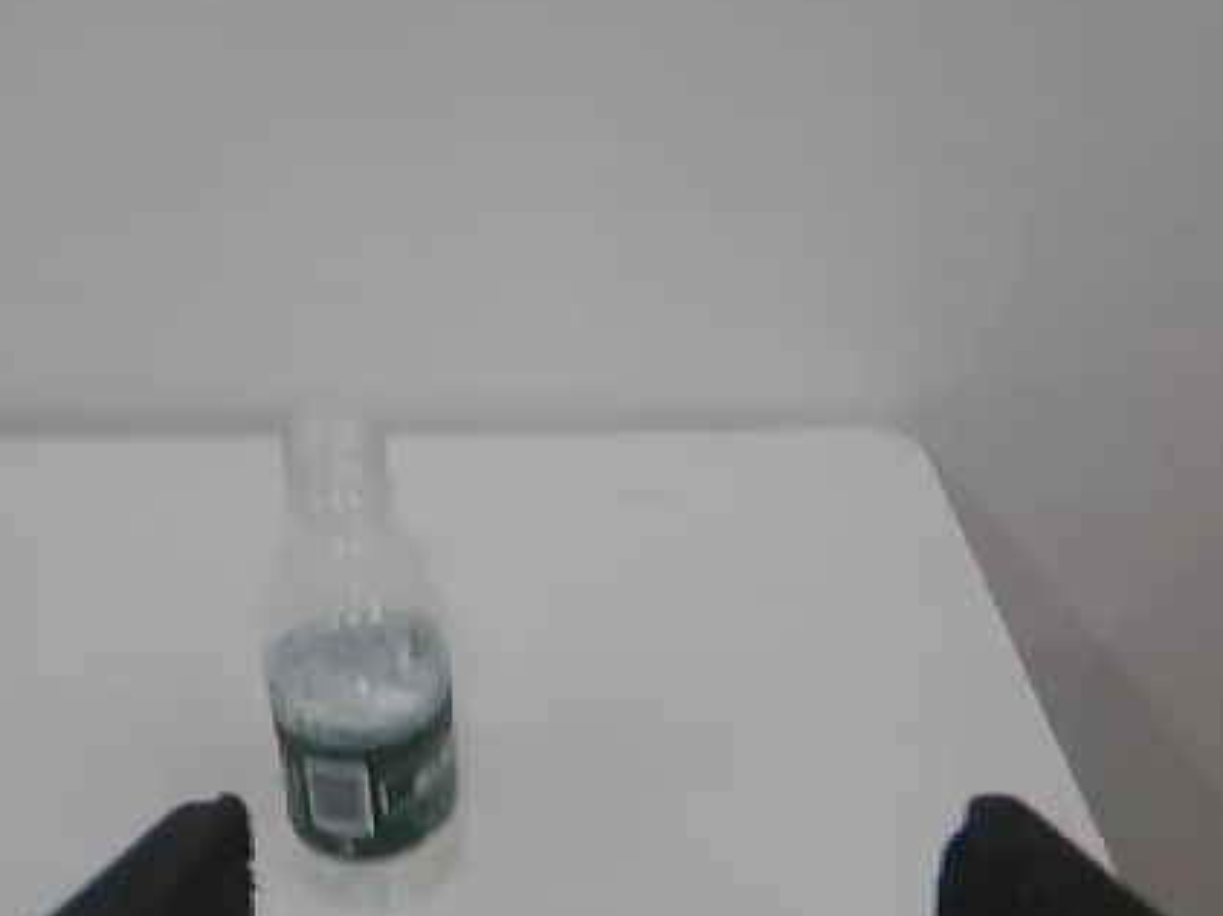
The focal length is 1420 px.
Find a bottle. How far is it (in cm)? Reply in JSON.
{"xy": [357, 662], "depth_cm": 44.6}
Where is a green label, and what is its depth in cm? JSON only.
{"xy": [366, 801], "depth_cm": 46.7}
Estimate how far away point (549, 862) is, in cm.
51.7
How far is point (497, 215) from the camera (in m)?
0.680
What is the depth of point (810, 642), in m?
0.619
